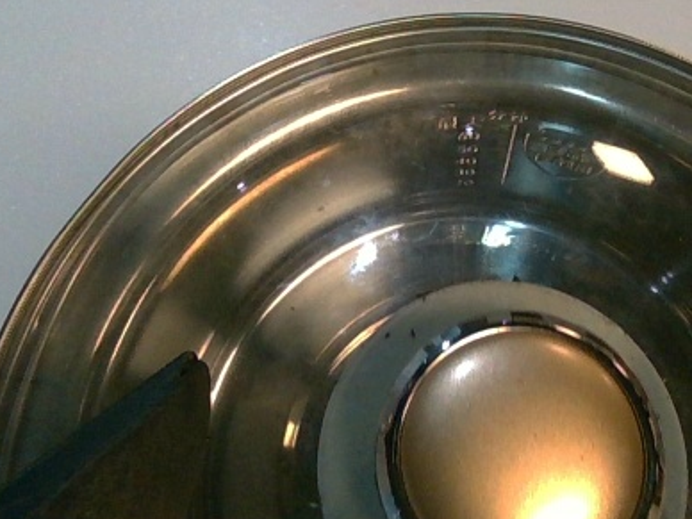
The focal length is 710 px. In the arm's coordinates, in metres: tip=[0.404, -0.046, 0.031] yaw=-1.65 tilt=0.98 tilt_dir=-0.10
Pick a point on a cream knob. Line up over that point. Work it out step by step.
Cream knob: at (521, 461)
Spot straight below the gripper: (490, 400)
Error right in the picture ≈ 0.005 m
Error up in the picture ≈ -0.009 m
Picture right, in the arm's axes = (cos(yaw), sin(yaw)) = (cos(-1.65), sin(-1.65)) = (-0.079, -0.997)
Picture up, in the arm's axes = (-sin(yaw), cos(yaw)) = (0.997, -0.079)
Move = error right × picture right + error up × picture up = 0.005 × (-0.079, -0.997) + (-0.009) × (0.997, -0.079) = (-0.009, -0.004) m
New position = tip + move = (0.404, -0.046) + (-0.009, -0.004) = (0.395, -0.050) m
Length of the move = √((-0.009)² + (-0.004)²) = 0.010 m
Lined up already (within 0.02 m)? 0.010 < 0.02, so yes
